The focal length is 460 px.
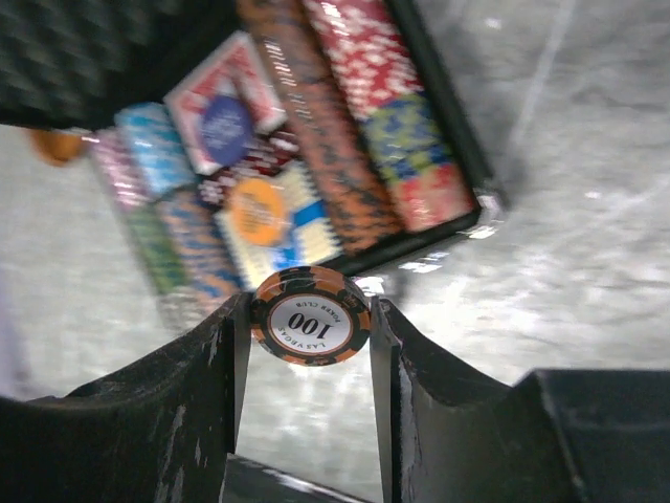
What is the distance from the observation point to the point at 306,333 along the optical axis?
151mm

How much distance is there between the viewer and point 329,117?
265 mm

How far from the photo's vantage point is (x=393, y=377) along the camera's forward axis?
107mm

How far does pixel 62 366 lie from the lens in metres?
0.60

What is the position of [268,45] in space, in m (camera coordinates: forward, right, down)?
(0.270, -0.040, -0.123)

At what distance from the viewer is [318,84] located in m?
0.27

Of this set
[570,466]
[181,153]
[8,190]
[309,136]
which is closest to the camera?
[570,466]

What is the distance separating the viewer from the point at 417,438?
3.14 inches

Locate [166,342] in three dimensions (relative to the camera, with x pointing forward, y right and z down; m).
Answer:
(0.468, -0.174, 0.094)

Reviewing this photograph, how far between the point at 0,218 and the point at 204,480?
64.9 centimetres

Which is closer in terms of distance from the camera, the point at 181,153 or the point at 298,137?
the point at 298,137

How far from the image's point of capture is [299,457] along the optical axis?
1.339 feet

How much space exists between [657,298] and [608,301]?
23 millimetres

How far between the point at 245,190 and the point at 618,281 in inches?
9.28

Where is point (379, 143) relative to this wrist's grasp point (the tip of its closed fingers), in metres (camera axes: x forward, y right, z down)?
(0.100, 0.031, -0.077)

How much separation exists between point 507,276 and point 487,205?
2.34 inches

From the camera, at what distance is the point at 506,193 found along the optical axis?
0.875 ft

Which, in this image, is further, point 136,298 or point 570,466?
point 136,298

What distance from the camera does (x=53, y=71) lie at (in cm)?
32.8

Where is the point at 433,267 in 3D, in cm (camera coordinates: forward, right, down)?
(29.9, 6.5, 1.1)

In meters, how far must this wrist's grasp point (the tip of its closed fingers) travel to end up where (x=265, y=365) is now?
0.27

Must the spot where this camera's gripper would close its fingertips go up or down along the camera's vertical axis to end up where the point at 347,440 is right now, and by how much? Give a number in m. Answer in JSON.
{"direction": "down", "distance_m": 0.138}

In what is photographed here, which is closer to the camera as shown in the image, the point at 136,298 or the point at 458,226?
the point at 458,226

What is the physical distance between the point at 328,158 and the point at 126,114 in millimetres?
183

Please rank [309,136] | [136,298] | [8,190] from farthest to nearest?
[8,190] → [136,298] → [309,136]

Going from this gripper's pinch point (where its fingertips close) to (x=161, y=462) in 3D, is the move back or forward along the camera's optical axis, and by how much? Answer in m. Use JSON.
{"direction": "back", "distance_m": 0.077}
